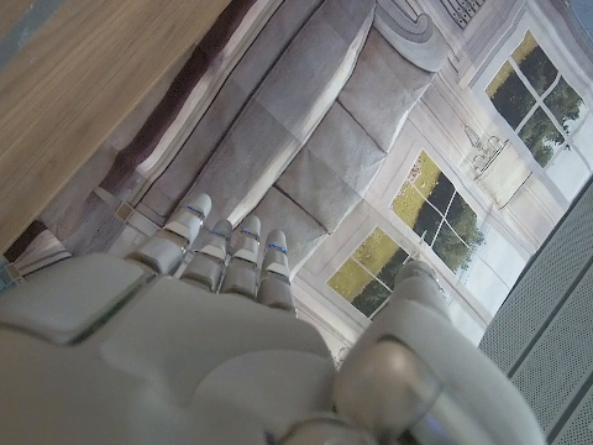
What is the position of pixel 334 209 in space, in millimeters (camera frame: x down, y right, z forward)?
(-24, 76, 567)

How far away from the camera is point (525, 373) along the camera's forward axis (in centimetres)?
118.5

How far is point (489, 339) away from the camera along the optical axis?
1352mm

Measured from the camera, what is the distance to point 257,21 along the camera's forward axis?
1.650 feet

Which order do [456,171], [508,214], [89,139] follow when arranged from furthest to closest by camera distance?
[508,214] > [456,171] > [89,139]

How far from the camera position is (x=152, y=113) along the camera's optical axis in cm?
48.3

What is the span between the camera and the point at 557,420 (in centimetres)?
103.9

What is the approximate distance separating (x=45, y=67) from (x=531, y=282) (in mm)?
1814

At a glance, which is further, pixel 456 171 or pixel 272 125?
pixel 456 171

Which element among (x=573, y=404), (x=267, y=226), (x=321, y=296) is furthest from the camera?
(x=573, y=404)

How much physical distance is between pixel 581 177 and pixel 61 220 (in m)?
1.170

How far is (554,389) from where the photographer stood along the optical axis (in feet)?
3.605

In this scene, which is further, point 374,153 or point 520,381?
point 520,381

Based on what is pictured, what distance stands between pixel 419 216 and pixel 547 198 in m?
0.397

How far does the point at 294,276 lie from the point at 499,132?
1.902ft

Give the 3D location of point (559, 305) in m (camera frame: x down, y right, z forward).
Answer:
(0.343, 1.159, 1.244)

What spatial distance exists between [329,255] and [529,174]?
0.552 meters

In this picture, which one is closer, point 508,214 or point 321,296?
point 321,296

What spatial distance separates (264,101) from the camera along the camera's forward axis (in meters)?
0.513

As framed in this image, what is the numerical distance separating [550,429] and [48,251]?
1634mm

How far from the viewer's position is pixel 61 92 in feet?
0.960

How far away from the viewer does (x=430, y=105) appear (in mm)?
628

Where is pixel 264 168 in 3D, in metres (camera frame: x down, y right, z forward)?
(-0.096, -0.062, 0.536)
